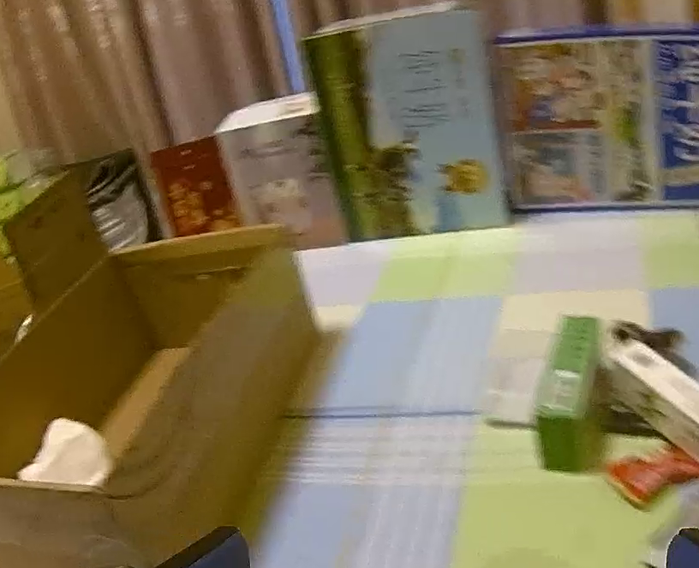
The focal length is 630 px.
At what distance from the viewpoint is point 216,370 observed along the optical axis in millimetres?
449

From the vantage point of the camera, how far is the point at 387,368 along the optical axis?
0.580 metres

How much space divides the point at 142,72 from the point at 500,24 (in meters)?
0.999

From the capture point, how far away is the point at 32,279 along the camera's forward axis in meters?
1.315

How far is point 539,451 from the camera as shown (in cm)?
41.8

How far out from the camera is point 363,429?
1.693ft

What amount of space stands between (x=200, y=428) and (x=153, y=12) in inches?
62.82

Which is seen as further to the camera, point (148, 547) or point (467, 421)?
point (467, 421)

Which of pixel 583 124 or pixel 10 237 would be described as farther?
pixel 10 237

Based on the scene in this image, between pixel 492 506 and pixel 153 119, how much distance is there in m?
1.678

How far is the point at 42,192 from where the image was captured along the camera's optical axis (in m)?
1.405

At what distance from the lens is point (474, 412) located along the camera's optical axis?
19.62 inches

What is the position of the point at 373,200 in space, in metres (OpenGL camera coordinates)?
(0.029, 0.104, -0.797)

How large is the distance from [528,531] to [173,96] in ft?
5.568

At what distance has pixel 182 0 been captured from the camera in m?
1.652

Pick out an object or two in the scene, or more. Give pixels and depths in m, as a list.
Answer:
- open cardboard box (280,336): 0.559 m
- red packet (653,477): 0.371 m
- white carton (687,409): 0.378 m
- green carton (571,396): 0.405 m
- crumpled white cloth (66,451): 0.497 m

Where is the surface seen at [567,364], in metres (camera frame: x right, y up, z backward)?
(0.154, -0.056, -0.435)

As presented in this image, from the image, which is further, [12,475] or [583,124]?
[583,124]
